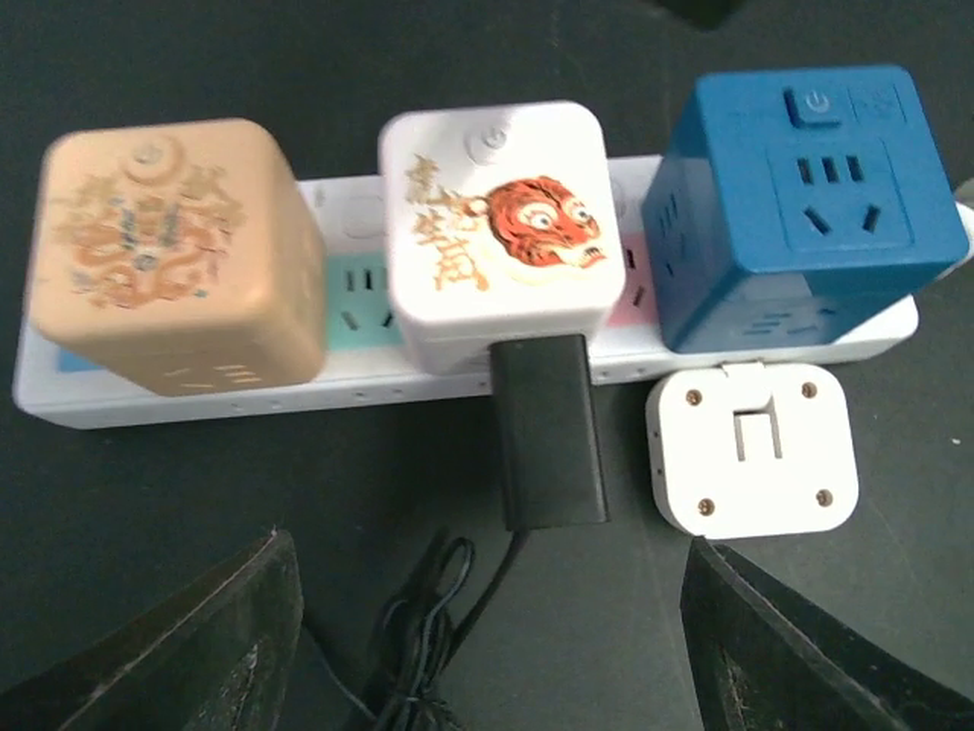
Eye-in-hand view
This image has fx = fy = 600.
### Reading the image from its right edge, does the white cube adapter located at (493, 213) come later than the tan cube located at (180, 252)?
no

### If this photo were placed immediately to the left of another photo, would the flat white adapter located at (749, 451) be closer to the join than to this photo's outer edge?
yes

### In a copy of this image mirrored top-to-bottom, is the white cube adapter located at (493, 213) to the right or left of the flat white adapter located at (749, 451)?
left

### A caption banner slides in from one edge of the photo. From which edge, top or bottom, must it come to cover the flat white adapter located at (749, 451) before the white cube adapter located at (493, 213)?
bottom

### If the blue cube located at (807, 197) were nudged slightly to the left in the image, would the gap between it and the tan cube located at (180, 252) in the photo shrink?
yes

